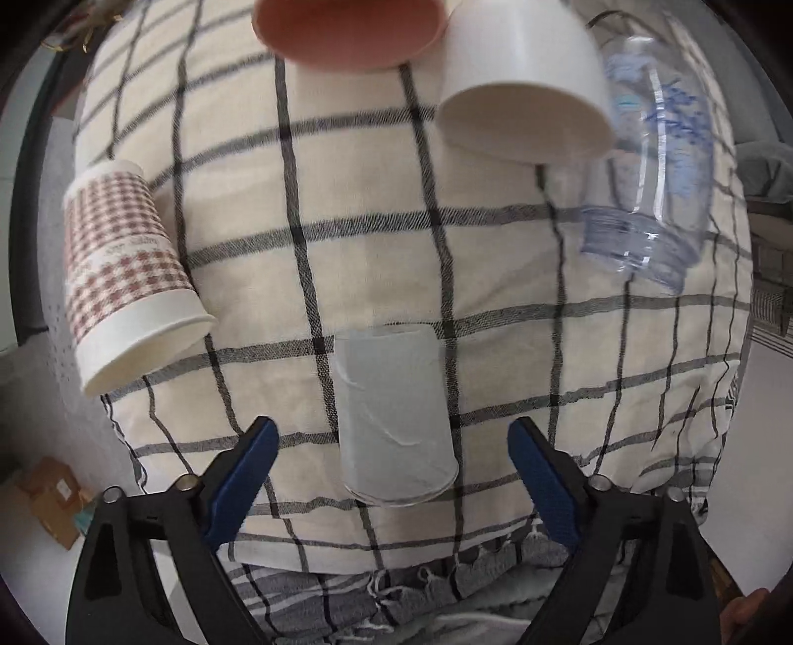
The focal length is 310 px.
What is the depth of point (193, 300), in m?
0.10
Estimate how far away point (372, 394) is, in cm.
10.2
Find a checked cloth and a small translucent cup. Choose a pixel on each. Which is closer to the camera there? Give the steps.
Checked cloth: at (496, 307), depth ≈ 13.5 cm
Small translucent cup: at (394, 416), depth ≈ 10.2 cm
Compare the depths: 10.2 < 13.5
Closer to the camera: small translucent cup
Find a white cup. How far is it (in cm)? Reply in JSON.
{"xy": [525, 95], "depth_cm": 6.1}
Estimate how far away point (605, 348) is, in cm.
14.3
